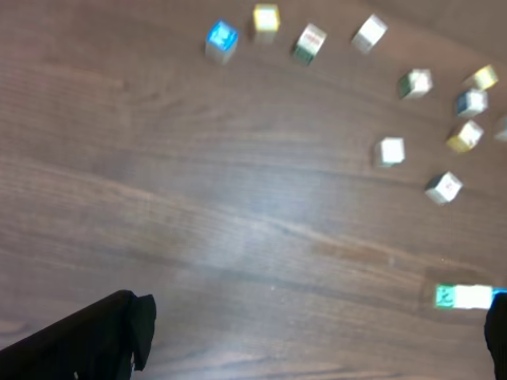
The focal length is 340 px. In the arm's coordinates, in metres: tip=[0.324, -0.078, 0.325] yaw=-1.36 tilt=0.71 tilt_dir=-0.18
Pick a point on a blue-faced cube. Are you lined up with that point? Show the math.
Blue-faced cube: pixel (222, 37)
Where the gripper would land if lowered vertically: (215, 269)
Offset right in the picture ≈ -0.012 m (measured in the arm's xy plane; from this camera angle, the point appears right of the landing spot)
Offset up in the picture ≈ 0.285 m
Picture right, in the arm's axes = (cos(yaw), sin(yaw)) = (cos(-1.36), sin(-1.36)) = (0.209, -0.978)
Picture up, in the arm's axes = (-sin(yaw), cos(yaw)) = (0.978, 0.209)
Move = offset right × picture right + offset up × picture up = -0.012 × (0.209, -0.978) + 0.285 × (0.978, 0.209) = (0.276, 0.071) m
New position = tip + move = (0.324, -0.078) + (0.276, 0.071) = (0.600, -0.007) m
Distance to move = √(0.276² + 0.071²) = 0.285 m
Lined up (within 0.02 m)? 0.285 ≥ 0.02, so no
